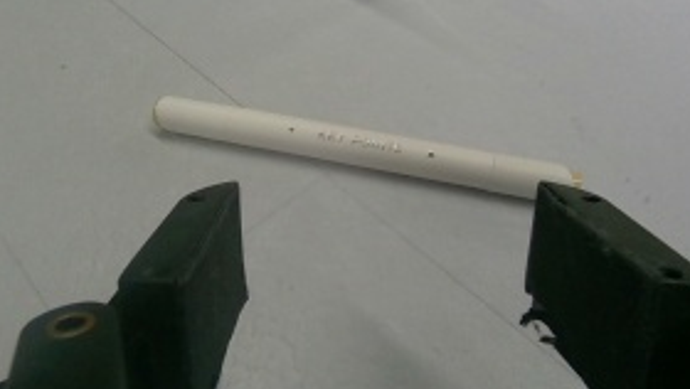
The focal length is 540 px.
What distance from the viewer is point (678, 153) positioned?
19.4cm

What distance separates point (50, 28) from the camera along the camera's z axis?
23.6 centimetres

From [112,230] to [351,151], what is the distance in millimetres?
81

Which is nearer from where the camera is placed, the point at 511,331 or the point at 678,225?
the point at 511,331

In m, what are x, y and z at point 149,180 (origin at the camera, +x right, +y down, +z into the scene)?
(-0.067, -0.005, 0.182)

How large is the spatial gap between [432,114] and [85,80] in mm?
139

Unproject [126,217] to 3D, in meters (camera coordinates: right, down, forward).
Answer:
(-0.071, 0.008, 0.172)

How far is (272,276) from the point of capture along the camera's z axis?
0.160 meters

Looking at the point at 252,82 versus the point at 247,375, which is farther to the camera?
the point at 252,82

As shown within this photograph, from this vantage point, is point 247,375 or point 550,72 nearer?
point 247,375

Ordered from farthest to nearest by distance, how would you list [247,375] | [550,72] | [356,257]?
[550,72] → [356,257] → [247,375]

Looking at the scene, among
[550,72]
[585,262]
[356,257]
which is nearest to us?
[585,262]

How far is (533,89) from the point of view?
0.214 m

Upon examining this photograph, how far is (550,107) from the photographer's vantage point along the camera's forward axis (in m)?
0.207

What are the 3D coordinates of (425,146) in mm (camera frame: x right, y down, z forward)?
(26, -16, 176)

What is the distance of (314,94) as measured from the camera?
0.689ft

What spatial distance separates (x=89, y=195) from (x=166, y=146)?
0.031m

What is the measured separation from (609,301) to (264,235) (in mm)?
111

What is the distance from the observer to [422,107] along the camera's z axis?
206 mm

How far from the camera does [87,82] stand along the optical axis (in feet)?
0.701

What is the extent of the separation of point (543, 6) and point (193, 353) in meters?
0.239

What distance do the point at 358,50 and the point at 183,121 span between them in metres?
0.083

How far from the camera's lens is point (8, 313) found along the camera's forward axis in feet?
0.495
